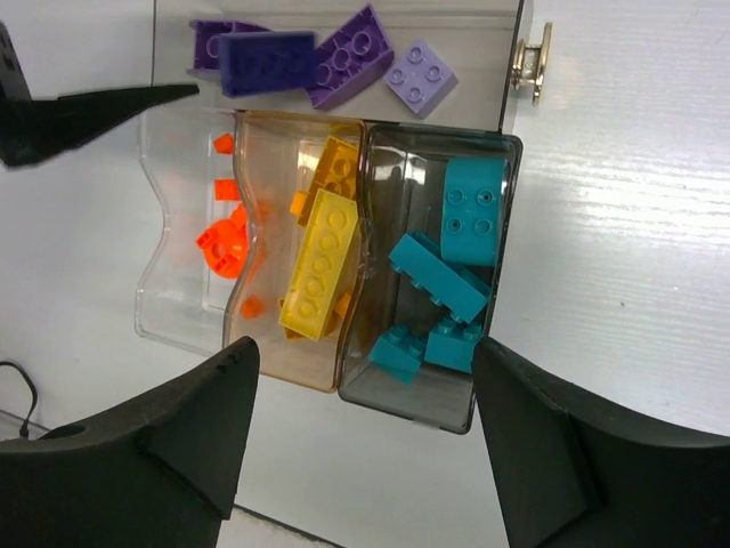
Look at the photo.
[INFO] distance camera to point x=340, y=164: 295 mm.
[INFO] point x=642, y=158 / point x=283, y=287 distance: 248 mm.
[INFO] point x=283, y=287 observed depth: 339 mm.
